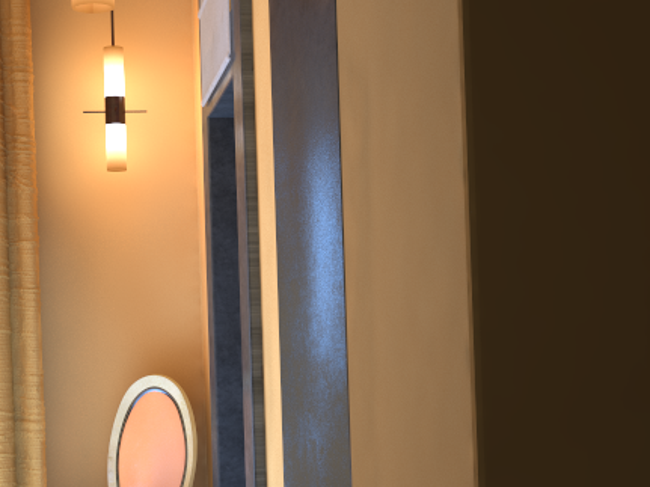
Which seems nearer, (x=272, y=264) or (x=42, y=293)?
(x=272, y=264)

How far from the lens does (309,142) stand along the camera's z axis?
1.99 metres

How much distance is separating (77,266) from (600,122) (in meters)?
4.83

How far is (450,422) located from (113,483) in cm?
463

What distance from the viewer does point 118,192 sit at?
5944mm

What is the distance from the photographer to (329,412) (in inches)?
74.1

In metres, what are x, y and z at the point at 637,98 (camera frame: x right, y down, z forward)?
(0.29, -0.13, 1.26)

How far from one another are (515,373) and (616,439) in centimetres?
11

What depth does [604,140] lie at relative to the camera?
1253mm

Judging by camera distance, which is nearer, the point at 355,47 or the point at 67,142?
the point at 355,47

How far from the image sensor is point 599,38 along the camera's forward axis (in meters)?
1.26

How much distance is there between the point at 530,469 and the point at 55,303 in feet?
15.9

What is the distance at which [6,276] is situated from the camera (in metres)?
5.63

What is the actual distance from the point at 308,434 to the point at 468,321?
2.86ft

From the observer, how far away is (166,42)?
6033 millimetres

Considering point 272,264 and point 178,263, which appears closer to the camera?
point 272,264

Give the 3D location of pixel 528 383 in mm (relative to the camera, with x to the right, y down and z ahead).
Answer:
(184, 128, 1224)

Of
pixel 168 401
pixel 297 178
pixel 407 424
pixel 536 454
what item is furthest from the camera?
pixel 168 401

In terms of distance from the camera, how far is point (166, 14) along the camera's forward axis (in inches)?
238

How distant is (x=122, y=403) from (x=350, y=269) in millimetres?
4203

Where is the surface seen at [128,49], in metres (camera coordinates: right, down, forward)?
(-0.88, -0.87, 6.00)

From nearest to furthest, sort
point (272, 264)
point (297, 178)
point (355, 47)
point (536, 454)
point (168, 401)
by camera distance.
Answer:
point (536, 454) → point (355, 47) → point (297, 178) → point (272, 264) → point (168, 401)

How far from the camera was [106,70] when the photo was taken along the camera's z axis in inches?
226
